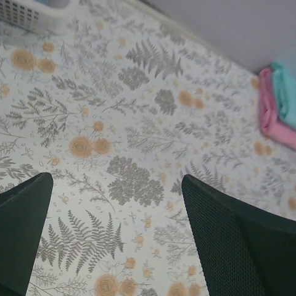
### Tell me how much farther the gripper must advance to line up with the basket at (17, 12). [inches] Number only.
12.6

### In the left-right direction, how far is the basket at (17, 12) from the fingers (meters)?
left by 0.156

